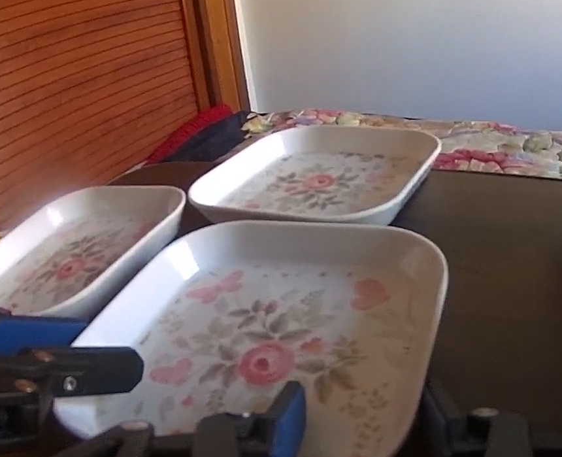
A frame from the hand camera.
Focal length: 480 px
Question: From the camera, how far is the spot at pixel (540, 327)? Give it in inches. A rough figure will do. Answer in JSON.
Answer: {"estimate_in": 7}

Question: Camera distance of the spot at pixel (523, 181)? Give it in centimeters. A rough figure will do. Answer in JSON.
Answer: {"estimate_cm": 30}

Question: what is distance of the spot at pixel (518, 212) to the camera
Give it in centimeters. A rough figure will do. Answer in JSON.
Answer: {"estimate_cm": 26}

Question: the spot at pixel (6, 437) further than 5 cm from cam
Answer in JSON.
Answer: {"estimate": true}

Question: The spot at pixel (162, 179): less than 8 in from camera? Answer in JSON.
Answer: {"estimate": false}

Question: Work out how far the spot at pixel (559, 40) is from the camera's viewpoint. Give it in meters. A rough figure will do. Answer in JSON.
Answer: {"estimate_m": 1.56}

